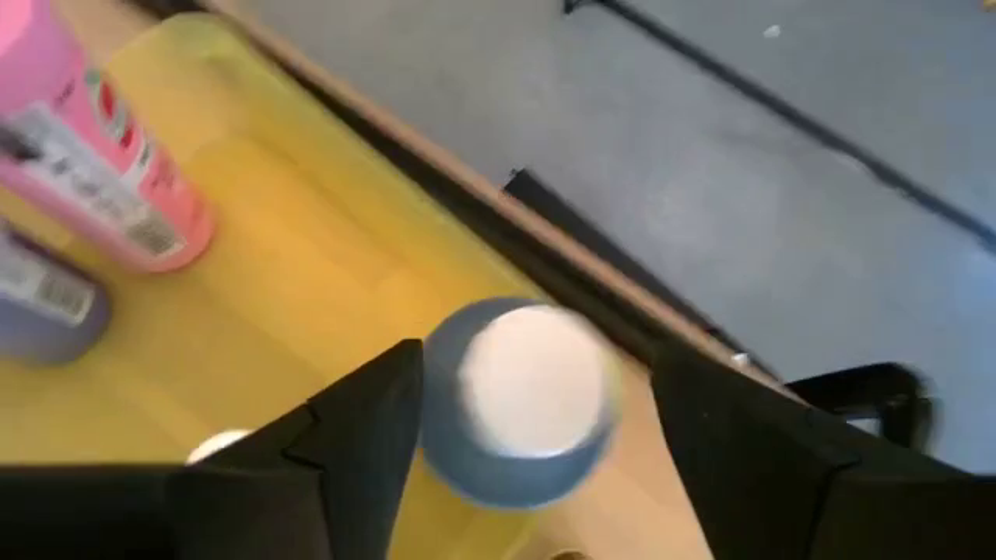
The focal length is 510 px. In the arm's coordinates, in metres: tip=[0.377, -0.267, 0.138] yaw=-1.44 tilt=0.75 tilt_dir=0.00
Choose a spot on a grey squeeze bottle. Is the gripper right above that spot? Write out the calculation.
Grey squeeze bottle: pixel (522, 395)
Spot straight below the gripper: (544, 362)
Gap right in the image ~ -0.006 m
Gap up in the image ~ -0.009 m
Image right, in the arm's axes = (cos(yaw), sin(yaw)) = (cos(-1.44), sin(-1.44)) = (0.130, -0.991)
Image up, in the arm's axes = (-sin(yaw), cos(yaw)) = (0.991, 0.130)
Move = gap right * image right + gap up * image up = -0.006 * (0.130, -0.991) + (-0.009) * (0.991, 0.130) = (-0.010, 0.005) m
New position = tip + move = (0.377, -0.267) + (-0.010, 0.005) = (0.367, -0.262) m
Length of the move = sqrt((-0.010)**2 + 0.005**2) = 0.011 m
Lined up (within 0.02 m)? 0.011 < 0.02, so yes
